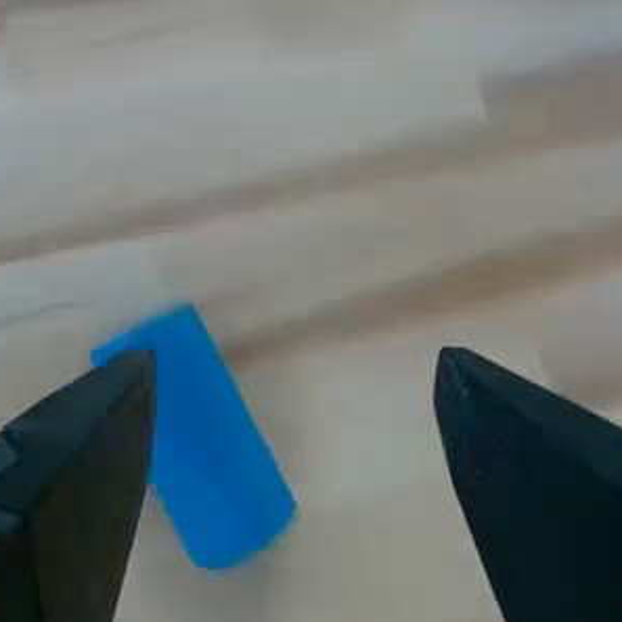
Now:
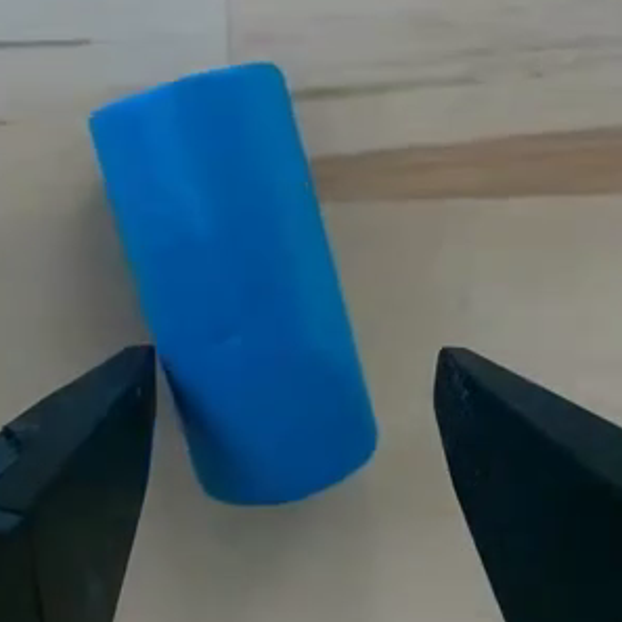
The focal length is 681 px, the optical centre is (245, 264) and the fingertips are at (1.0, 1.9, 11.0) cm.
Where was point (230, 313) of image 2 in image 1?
[185, 450]
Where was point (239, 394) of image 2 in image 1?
[198, 498]
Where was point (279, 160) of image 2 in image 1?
[204, 356]
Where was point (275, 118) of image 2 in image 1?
[197, 334]
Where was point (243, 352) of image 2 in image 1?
[196, 472]
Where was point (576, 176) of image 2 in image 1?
[396, 312]
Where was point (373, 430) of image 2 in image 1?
[286, 503]
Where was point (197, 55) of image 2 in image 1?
[145, 299]
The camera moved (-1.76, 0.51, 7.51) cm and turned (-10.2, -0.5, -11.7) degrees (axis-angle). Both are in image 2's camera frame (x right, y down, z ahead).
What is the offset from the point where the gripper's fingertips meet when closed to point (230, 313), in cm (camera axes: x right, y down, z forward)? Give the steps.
Match in image 1: (185, 450)
Lens distortion: small
Without the rotation = (185, 450) rotated by (10.2, 0.5, 11.7) degrees = (169, 310)
Parallax in x = 169 − 230 = -61 px
Pixels from centre = 169 − 245 = -76 px
Depth = (focal length × move right − pixels from centre × move ahead) ÷ parallax = (681 × (-1.76) − (-76) × 7.51) ÷ (-61) = (-1198.56 − (-570.76)) ÷ (-61) = -627.8 ÷ (-61) = 10.3 cm
Right of the camera = (x − centre x) × depth ÷ focal length = (230 − 245) × 10.3 ÷ 681 = -0.2 cm
Down from the camera = (y − centre y) × depth ÷ focal length = (313 − 264) × 10.3 ÷ 681 = 0.7 cm
Offset = (right, down, depth) − fingertips = (-0.2, 0.7, 10.3) − (1.0, 1.9, 11.0) = (-1.2, -1.2, -0.7) cm
Is that point where the fingertips would close? maybe
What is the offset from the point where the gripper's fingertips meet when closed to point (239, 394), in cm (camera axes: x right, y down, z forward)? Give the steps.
Match in image 1: (198, 498)
Lens distortion: small
Without the rotation = (198, 498) rotated by (10.2, 0.5, 11.7) degrees = (173, 357)
Parallax in x = 173 − 239 = -66 px
Pixels from centre = 173 − 245 = -72 px
Depth = (focal length × move right − pixels from centre × move ahead) ÷ parallax = (681 × (-1.76) − (-72) × 7.51) ÷ (-66) = (-1198.56 − (-540.72)) ÷ (-66) = -657.84 ÷ (-66) = 10.0 cm
Right of the camera = (x − centre x) × depth ÷ focal length = (239 − 245) × 10.0 ÷ 681 = -0.1 cm
Down from the camera = (y − centre y) × depth ÷ focal length = (394 − 264) × 10.0 ÷ 681 = 1.9 cm
Offset = (right, down, depth) − fingertips = (-0.1, 1.9, 10.0) − (1.0, 1.9, 11.0) = (-1.1, 0.0, -1.0) cm
Is that point where the fingertips would close? yes
